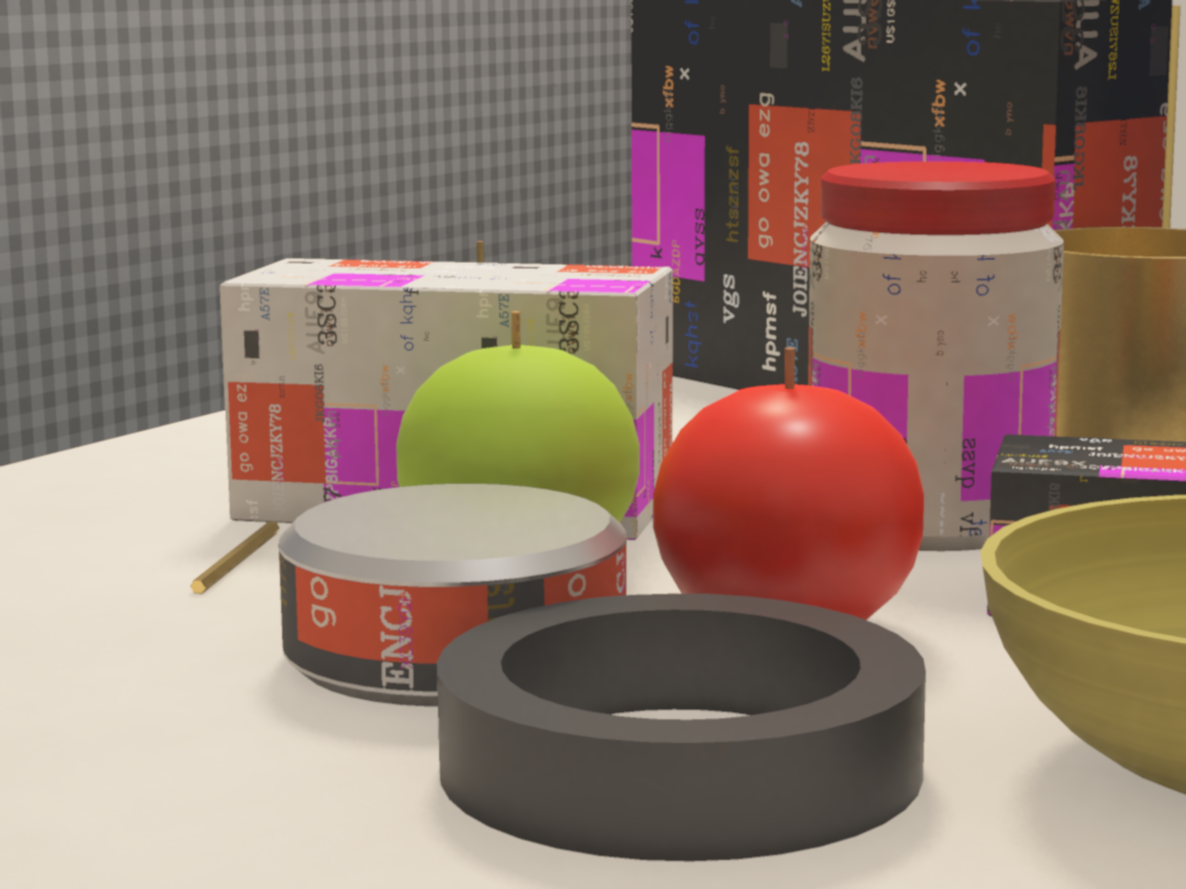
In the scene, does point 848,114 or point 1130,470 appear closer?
point 1130,470

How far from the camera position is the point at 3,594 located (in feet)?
2.05

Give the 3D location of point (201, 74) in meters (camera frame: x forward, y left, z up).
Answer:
(1.105, 0.190, 0.179)

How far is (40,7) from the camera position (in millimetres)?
1014

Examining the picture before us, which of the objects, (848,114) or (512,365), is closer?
(512,365)

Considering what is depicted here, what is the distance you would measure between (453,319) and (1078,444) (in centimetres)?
18.5

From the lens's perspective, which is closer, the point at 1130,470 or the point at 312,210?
the point at 1130,470

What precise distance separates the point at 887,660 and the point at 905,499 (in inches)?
3.31

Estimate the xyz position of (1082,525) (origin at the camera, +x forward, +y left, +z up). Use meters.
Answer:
(0.525, -0.113, -0.019)

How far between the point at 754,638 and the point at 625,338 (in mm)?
167

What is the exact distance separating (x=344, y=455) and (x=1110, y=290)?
0.24m

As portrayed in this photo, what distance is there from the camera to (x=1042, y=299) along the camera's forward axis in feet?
2.14

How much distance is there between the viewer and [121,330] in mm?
1078

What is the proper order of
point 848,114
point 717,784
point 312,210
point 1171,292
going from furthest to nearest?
1. point 312,210
2. point 848,114
3. point 1171,292
4. point 717,784

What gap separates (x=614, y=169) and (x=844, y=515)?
901mm

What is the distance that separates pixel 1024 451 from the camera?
607 millimetres

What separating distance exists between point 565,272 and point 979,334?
13.4 cm

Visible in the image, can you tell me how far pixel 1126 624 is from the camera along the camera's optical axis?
1.722 feet

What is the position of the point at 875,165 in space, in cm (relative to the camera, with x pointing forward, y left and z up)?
(68.8, -8.5, 8.4)

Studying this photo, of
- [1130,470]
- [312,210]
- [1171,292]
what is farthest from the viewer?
[312,210]

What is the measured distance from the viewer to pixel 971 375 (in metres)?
0.65

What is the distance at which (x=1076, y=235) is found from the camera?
0.77 meters

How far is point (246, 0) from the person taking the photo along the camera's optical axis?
1126 mm
